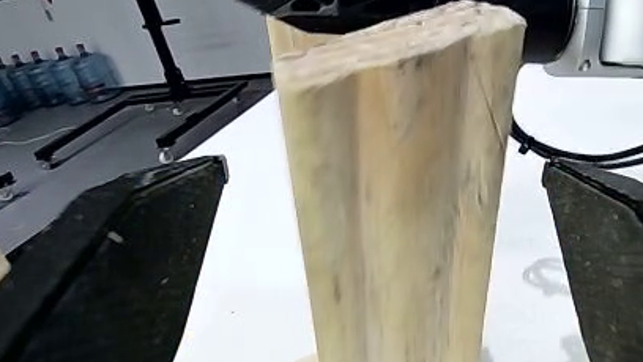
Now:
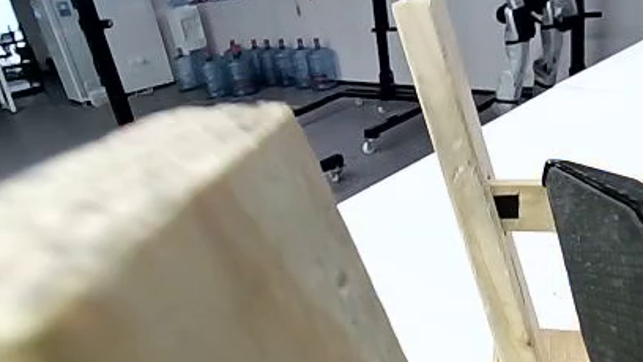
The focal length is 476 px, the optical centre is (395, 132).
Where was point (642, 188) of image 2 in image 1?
on the gripper
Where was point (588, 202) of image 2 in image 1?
on the gripper
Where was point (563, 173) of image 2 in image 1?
on the gripper
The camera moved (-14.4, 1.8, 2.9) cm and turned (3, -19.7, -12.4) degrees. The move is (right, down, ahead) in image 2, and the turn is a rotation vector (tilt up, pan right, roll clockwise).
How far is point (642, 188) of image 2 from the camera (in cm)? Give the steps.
Same point in image 1: it moves with the camera, so can't triangulate
Estimated depth ≈ 7.8 cm
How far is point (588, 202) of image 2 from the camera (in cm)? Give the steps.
Same point in image 1: it moves with the camera, so can't triangulate
Estimated depth ≈ 8.2 cm
